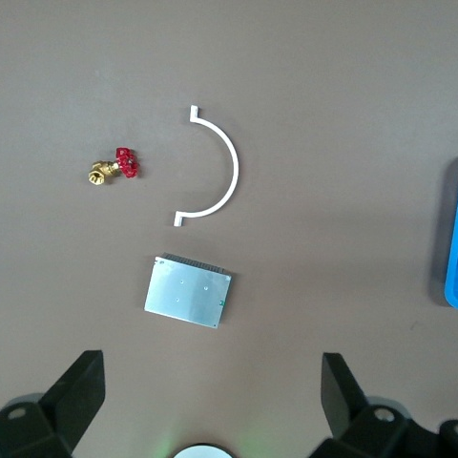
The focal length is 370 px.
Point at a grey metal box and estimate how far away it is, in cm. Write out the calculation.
Pixel: (187, 290)
Edges: (150, 280), (225, 299)
Apparent size = sqrt((225 - 150)**2 + (299 - 280)**2) = 77 px
Physical size ~ 13.0 cm
Distance = focal length * physical size / apparent size = 370 * 13.0 / 77 = 62.5 cm
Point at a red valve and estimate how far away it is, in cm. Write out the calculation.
Pixel: (125, 157)
Edges: (121, 146), (133, 176)
Apparent size = sqrt((133 - 121)**2 + (176 - 146)**2) = 32 px
Physical size ~ 5.1 cm
Distance = focal length * physical size / apparent size = 370 * 5.1 / 32 = 59.0 cm
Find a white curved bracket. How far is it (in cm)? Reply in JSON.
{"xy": [180, 215], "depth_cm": 61.5}
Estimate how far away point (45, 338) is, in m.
0.683
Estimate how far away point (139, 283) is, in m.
0.661
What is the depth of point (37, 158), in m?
0.625
